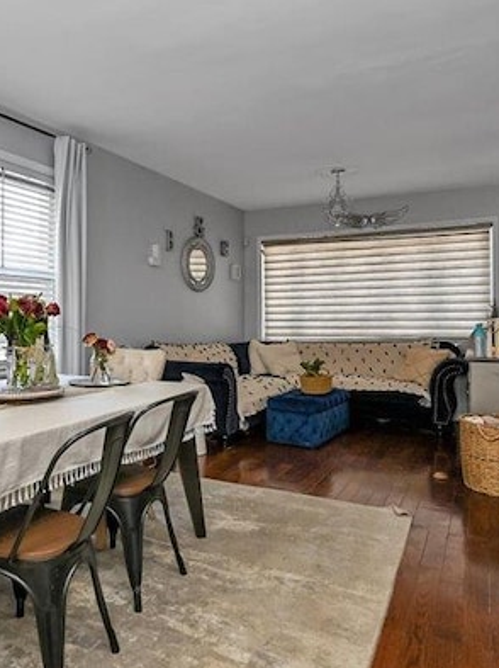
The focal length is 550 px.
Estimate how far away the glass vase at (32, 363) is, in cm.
247.3
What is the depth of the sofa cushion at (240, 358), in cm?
638.5
